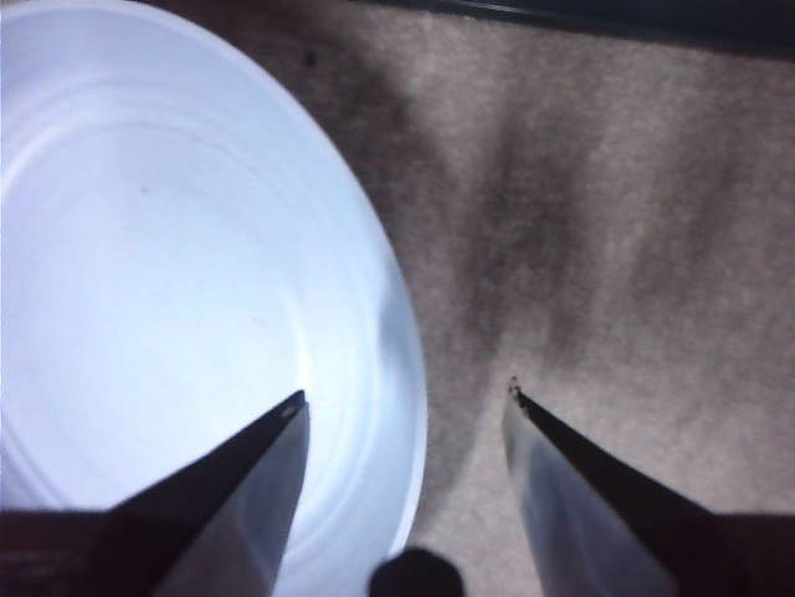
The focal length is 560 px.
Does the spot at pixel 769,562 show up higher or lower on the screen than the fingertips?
lower
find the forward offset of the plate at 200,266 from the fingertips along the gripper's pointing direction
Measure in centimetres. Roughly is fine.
about 6 cm
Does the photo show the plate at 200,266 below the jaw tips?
no
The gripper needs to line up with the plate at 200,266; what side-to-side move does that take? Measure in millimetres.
left: 64 mm
